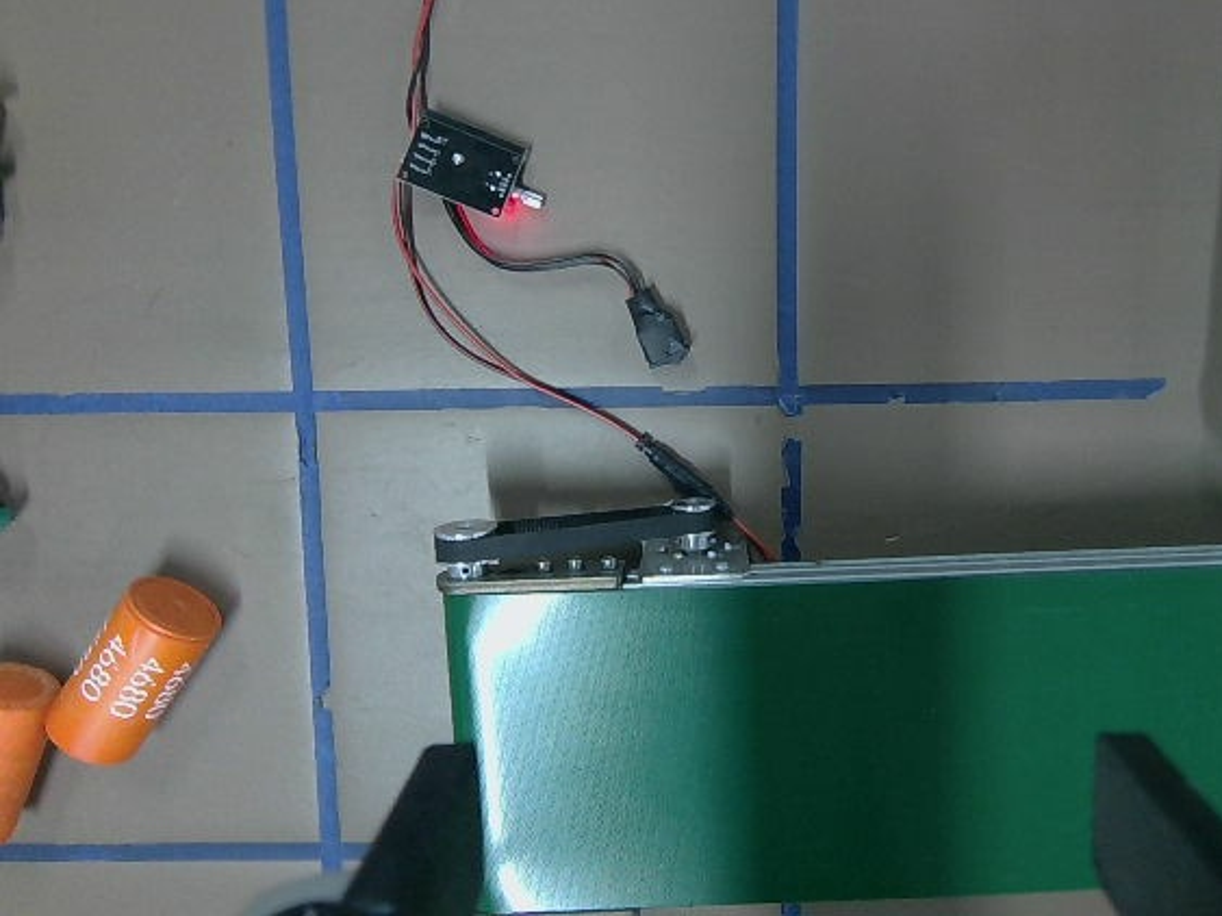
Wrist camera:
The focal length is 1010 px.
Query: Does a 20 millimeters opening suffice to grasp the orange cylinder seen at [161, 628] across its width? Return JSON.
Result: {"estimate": false}
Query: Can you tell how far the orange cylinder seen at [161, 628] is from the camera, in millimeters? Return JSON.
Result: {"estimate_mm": 469}
